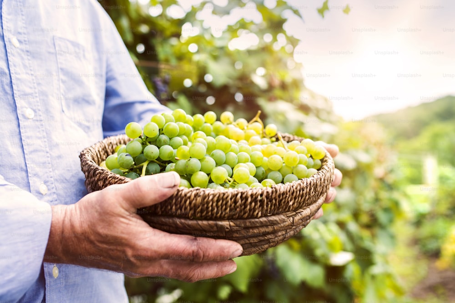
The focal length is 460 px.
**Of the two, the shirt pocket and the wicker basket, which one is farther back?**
shirt pocket

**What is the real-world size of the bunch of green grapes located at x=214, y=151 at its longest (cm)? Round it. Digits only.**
23

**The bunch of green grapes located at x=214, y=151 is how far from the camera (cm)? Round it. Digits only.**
51

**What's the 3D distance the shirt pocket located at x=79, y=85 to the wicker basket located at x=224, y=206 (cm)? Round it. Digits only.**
25

